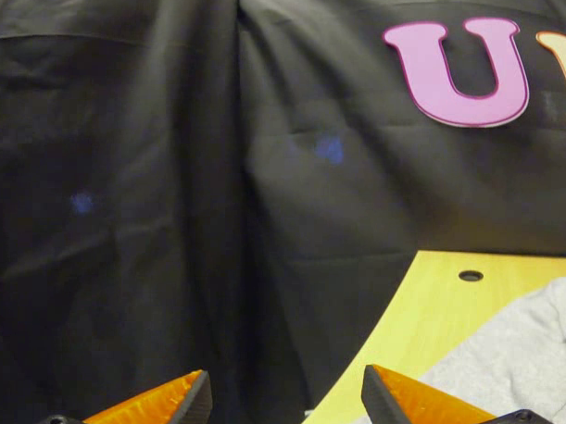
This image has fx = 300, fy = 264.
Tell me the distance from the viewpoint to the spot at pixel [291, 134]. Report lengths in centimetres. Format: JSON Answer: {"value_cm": 72.5}
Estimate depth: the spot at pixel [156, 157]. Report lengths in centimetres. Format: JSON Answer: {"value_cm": 43.7}
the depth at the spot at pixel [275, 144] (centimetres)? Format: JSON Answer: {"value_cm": 74.7}
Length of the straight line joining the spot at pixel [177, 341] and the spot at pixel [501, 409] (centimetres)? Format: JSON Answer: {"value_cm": 47.4}
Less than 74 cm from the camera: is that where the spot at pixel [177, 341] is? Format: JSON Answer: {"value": true}
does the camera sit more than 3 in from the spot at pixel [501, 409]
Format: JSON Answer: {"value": true}
